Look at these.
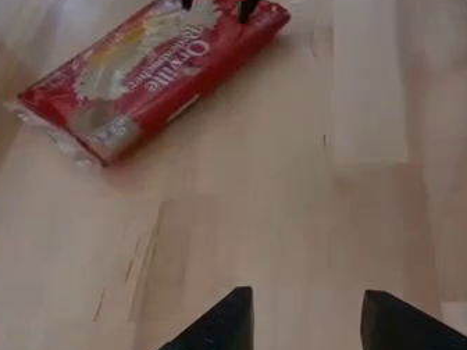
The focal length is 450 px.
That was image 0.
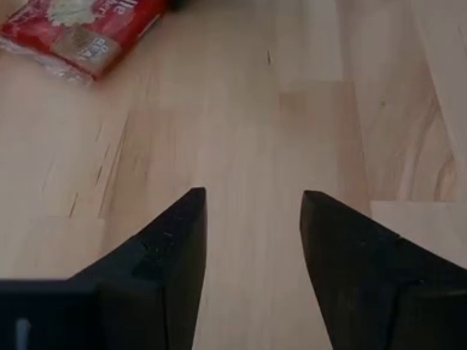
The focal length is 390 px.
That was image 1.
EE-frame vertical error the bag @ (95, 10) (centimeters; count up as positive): +4.9
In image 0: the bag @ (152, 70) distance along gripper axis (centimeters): 20.5
